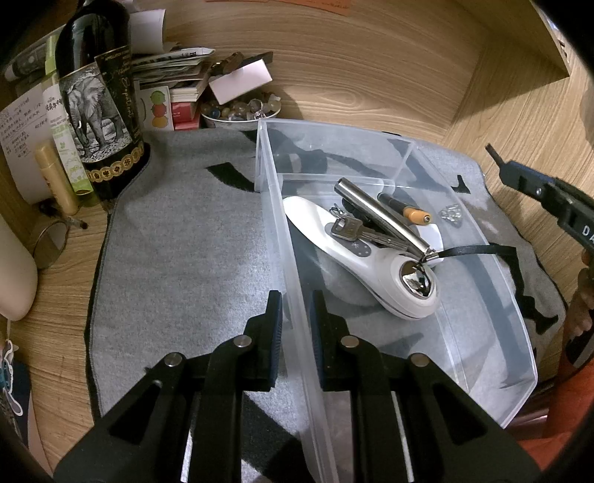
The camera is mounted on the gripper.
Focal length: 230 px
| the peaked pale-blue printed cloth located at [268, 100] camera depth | No peaked pale-blue printed cloth in view. |
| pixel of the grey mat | [178, 260] |
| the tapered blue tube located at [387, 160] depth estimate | No tapered blue tube in this image. |
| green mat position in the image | Green mat not found. |
